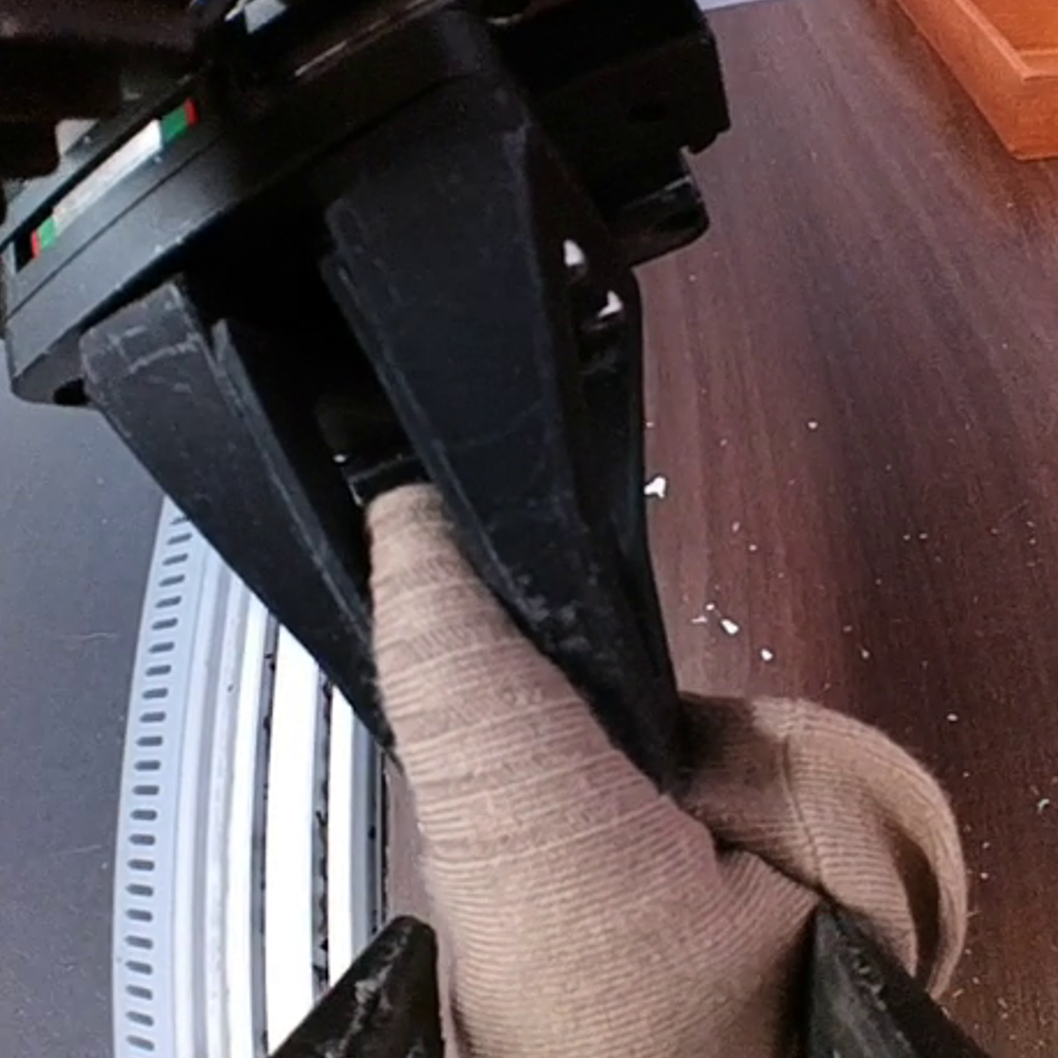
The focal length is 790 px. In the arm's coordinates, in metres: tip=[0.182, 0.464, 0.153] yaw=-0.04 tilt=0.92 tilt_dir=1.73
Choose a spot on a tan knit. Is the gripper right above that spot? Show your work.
Tan knit: pixel (624, 950)
Spot straight below the gripper: (619, 956)
Error right in the image: about 0.008 m
Error up in the image: about 0.002 m
Image right, in the arm's axes = (cos(yaw), sin(yaw)) = (cos(-0.04), sin(-0.04)) = (0.999, -0.040)
Image up, in the arm's axes = (-sin(yaw), cos(yaw)) = (0.040, 0.999)
Move = error right * image right + error up * image up = 0.008 * (0.999, -0.040) + 0.002 * (0.040, 0.999) = (0.008, 0.002) m
Target = tip + move = (0.182, 0.464) + (0.008, 0.002) = (0.190, 0.466) m
Length of the move = sqrt(0.008^2 + 0.002^2) = 0.008 m
Lined up (within 0.02 m)? 0.008 < 0.02, so yes
